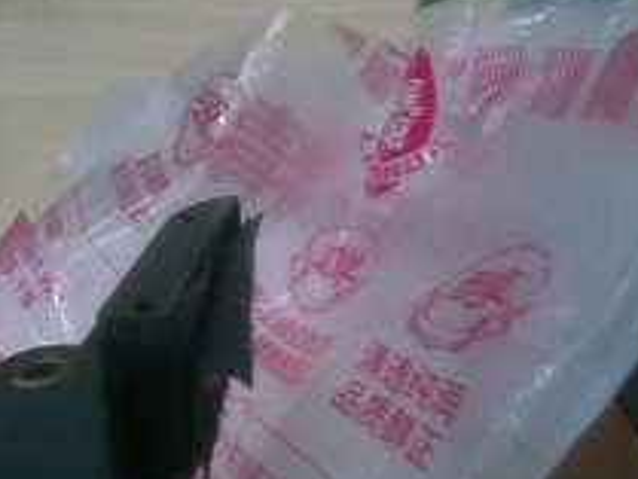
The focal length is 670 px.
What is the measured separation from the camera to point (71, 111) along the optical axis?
23.4cm

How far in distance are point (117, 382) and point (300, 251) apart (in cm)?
8.3

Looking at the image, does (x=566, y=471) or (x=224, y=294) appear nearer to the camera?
(x=224, y=294)

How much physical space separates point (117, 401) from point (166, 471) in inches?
0.39

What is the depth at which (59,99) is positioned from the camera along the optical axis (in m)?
0.241

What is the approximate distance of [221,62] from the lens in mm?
197

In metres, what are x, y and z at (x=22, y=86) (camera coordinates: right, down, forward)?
(-0.114, -0.059, 0.257)

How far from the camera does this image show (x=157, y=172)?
0.616 feet

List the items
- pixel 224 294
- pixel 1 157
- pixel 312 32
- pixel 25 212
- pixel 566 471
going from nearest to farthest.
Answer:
pixel 224 294
pixel 566 471
pixel 312 32
pixel 25 212
pixel 1 157

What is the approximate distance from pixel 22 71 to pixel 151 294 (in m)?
0.224

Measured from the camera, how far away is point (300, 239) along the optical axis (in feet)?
0.510

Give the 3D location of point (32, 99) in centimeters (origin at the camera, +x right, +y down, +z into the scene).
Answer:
(-10.7, -5.3, 25.0)

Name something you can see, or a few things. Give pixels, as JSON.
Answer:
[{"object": "bag", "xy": [496, 276]}]

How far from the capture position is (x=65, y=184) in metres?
0.214

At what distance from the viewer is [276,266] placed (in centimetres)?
15.7

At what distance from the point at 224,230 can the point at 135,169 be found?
0.109 meters

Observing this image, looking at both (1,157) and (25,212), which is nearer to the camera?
(25,212)

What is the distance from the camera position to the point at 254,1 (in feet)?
0.705
